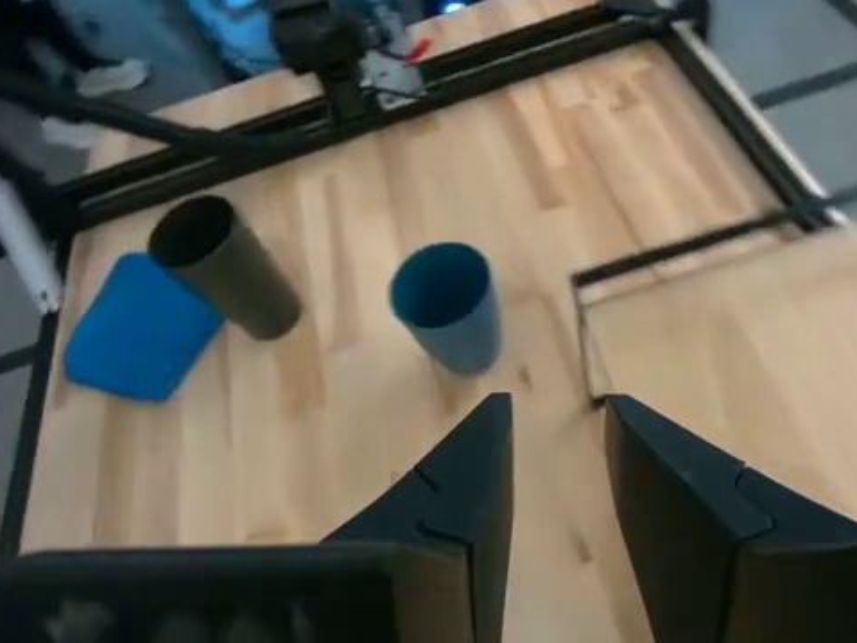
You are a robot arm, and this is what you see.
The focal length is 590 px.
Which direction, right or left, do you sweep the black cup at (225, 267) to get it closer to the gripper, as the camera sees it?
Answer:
right
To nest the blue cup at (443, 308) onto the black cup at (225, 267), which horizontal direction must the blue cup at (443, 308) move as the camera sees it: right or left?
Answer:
left
